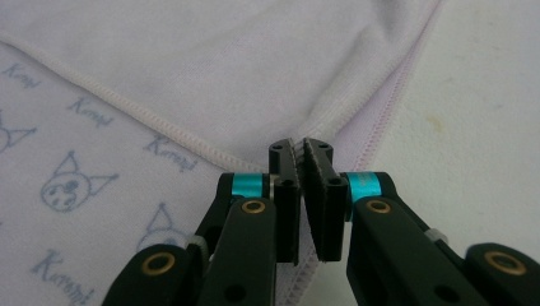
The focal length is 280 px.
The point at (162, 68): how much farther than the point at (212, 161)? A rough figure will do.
About 43 mm further away.

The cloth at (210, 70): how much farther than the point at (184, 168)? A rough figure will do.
About 24 mm further away.

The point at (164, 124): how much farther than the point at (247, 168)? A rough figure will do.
About 26 mm further away.

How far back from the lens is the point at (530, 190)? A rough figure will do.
Around 119 mm.

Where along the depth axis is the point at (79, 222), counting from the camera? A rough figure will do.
It's 114 mm away.

